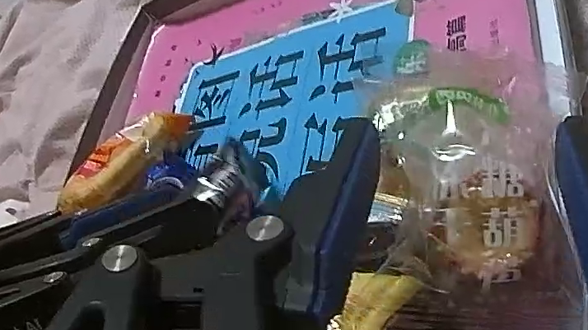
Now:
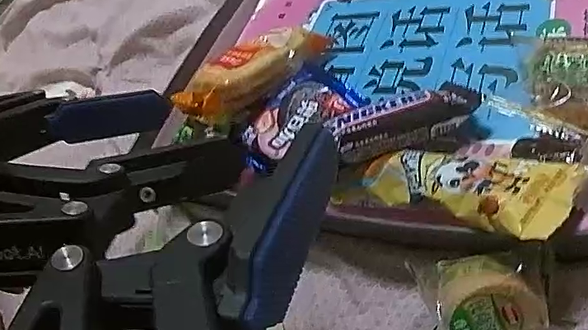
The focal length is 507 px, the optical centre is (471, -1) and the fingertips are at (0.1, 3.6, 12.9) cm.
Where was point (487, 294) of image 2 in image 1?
out of view
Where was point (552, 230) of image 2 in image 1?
out of view
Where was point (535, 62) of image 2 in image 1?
[372, 115]
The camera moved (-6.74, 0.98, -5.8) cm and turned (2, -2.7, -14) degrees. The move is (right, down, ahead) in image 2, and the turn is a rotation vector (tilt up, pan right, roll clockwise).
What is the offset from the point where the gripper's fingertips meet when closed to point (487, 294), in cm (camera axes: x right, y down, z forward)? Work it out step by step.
Same point in image 1: out of view, so can't triangulate
Depth ≈ 15.3 cm
Right of the camera ≈ 0.6 cm
Down from the camera ≈ 10.2 cm
From the fingertips = (right, down, depth) - fingertips = (0.6, 10.2, 15.3) - (0.1, 3.6, 12.9) = (0.5, 6.6, 2.4) cm
Between the fingers? no
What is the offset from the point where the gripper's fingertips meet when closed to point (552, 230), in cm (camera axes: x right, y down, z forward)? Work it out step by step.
Same point in image 1: out of view, so can't triangulate
Depth ≈ 14.6 cm
Right of the camera ≈ 2.5 cm
Down from the camera ≈ 7.3 cm
From the fingertips = (right, down, depth) - fingertips = (2.5, 7.3, 14.6) - (0.1, 3.6, 12.9) = (2.4, 3.7, 1.7) cm
Between the fingers? no
